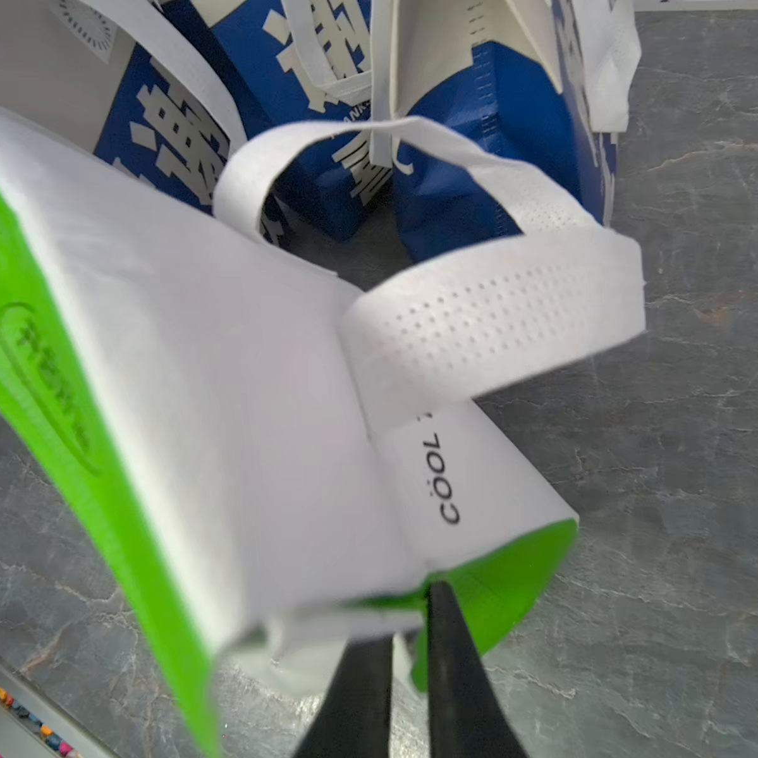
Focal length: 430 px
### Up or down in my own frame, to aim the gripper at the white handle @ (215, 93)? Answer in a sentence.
It's up.

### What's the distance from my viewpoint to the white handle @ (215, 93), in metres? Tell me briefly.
Depth: 0.235 m.

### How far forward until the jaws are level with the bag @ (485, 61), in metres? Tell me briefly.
Approximately 0.170 m.

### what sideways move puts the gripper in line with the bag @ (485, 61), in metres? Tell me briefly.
Just about 0.034 m right.

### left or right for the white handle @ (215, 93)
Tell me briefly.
Looks like left.

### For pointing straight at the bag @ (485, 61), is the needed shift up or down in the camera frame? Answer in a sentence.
The gripper should go up.

